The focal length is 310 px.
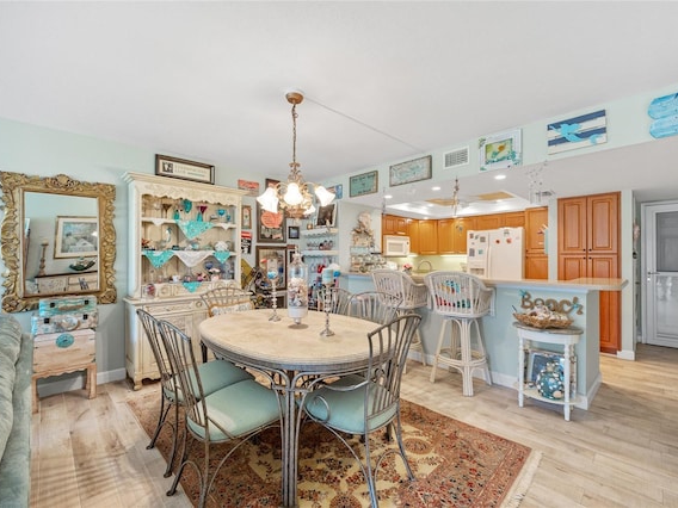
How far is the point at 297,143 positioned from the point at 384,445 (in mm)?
2777

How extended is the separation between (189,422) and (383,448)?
1218mm

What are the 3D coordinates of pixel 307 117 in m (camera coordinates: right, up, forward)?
(-0.26, 1.14, 2.63)

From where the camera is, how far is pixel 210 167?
3.86 meters

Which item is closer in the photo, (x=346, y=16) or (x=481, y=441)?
(x=346, y=16)

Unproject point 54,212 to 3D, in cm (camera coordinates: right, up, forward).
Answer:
(-264, 38, 295)

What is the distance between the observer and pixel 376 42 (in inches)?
67.6

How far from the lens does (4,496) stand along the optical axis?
0.79 meters

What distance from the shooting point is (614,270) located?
13.0 feet

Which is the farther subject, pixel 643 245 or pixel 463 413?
pixel 643 245

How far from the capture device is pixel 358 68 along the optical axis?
195 cm

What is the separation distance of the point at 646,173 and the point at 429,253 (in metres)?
3.75

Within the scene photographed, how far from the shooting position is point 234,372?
2.13 m

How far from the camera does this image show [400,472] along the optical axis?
1.82 m

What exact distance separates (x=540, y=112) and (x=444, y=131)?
75 centimetres

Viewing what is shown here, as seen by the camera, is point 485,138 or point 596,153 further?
point 485,138

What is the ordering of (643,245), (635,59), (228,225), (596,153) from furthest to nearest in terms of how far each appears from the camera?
(643,245) > (228,225) > (596,153) > (635,59)

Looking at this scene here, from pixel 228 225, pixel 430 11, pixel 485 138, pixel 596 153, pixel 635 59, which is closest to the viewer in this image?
pixel 430 11

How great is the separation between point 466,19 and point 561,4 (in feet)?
1.38

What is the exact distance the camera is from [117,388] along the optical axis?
3057mm

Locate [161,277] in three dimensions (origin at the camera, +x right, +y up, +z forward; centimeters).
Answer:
(-201, -26, 359)

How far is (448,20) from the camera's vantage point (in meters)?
1.56

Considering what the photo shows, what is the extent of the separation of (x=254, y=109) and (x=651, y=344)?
6.12m
